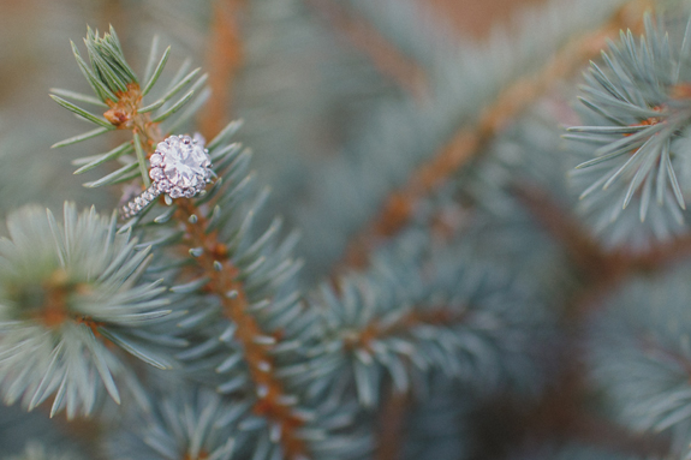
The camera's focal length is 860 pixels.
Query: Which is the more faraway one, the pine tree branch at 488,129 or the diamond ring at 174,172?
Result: pine tree branch
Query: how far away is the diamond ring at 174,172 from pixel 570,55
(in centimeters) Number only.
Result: 10.6
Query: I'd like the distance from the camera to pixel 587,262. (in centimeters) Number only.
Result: 26.9
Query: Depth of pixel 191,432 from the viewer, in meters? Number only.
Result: 0.171
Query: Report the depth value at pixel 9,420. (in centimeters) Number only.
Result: 25.6
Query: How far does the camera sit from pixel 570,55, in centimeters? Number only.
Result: 21.2
